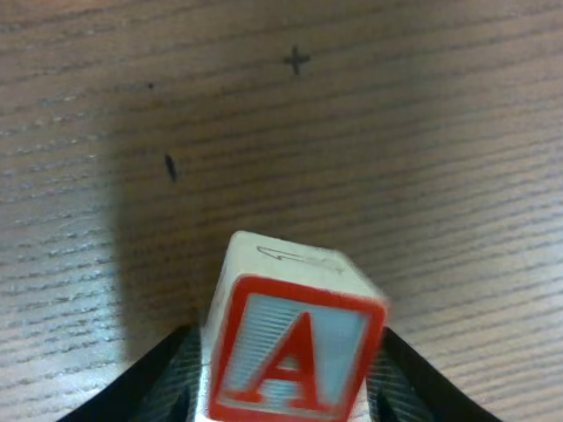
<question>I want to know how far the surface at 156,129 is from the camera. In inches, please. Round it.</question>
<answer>Around 3 in.</answer>
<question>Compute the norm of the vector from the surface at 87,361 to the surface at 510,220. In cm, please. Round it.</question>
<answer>Just about 12 cm.</answer>
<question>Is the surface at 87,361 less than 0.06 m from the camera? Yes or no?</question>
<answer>no</answer>
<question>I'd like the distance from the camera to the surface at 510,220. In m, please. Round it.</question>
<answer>Approximately 0.10 m.</answer>
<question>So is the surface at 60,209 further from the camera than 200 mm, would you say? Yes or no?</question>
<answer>no</answer>
